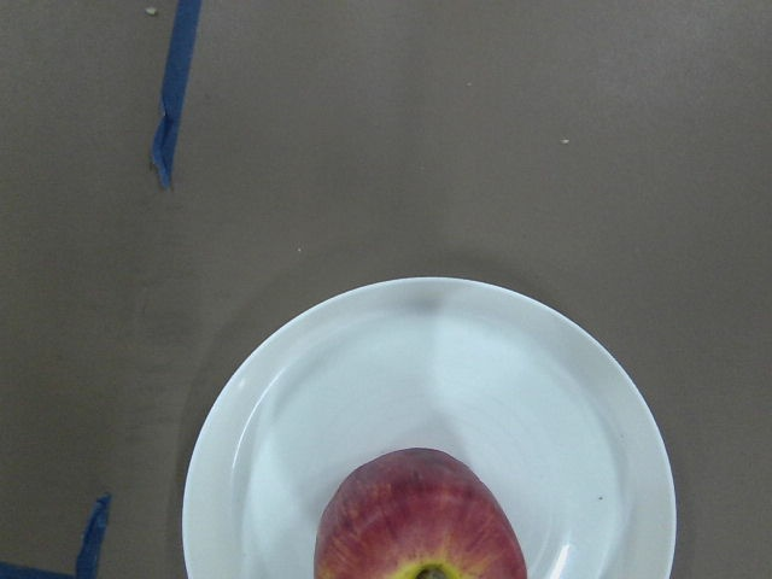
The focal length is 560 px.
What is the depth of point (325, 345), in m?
0.223
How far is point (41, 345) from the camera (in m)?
0.231
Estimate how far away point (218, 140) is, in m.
0.230
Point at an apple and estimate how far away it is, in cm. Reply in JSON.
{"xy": [411, 515], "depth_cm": 16.9}
